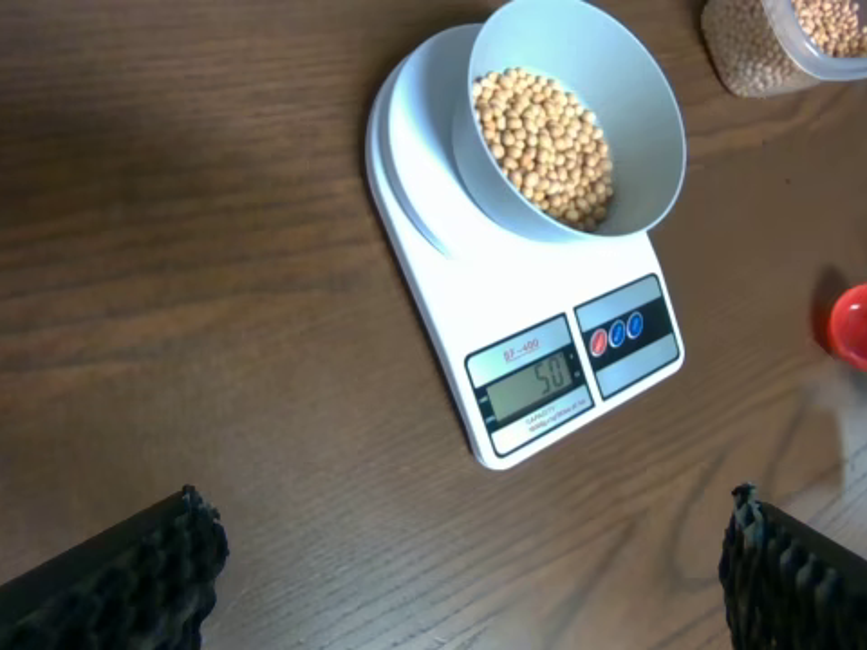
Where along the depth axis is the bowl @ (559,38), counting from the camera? Approx. 29.8 cm
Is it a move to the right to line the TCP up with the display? Yes
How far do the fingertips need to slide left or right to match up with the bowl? Right: 4.1 cm
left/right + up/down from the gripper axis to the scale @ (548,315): Right: 3.8 cm / down: 6.2 cm
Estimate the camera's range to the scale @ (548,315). Approx. 31.6 cm
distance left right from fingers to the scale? Right: 3.8 cm
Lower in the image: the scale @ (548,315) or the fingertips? The fingertips
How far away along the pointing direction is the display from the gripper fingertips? Approx. 19.6 cm
